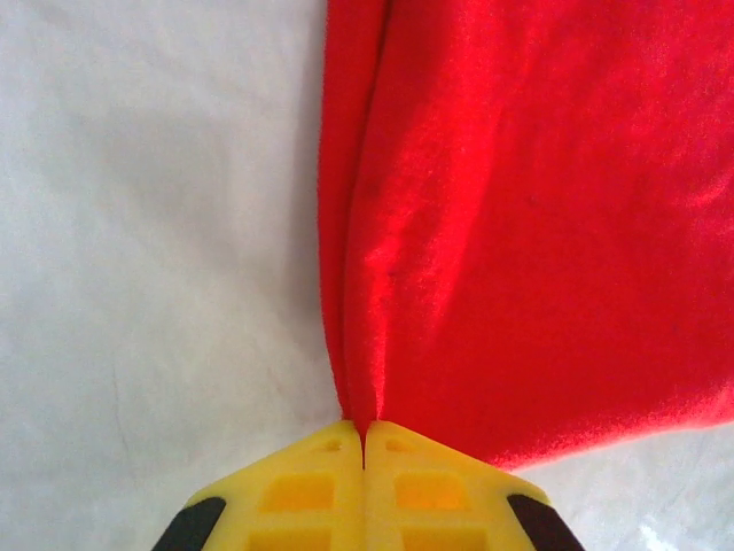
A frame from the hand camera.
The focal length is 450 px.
(1) Which one's further back, point (x=616, y=443) or point (x=64, y=132)? Answer in JSON.
Solution: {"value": "point (x=616, y=443)"}
(2) Hey, which is nearer the camera, point (x=506, y=278) or point (x=161, y=293)? Answer in JSON.
Solution: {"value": "point (x=161, y=293)"}
(3) What is the distance between the camera and point (x=684, y=392)? Measure in m. Answer in JSON.
Solution: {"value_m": 0.151}
(4) Give me the range from the camera to point (x=276, y=417). Measure in m. Answer in JSON.
Solution: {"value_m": 0.105}
(5) please estimate depth for point (x=440, y=473)
Measure in m. Answer in JSON.
Solution: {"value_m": 0.070}
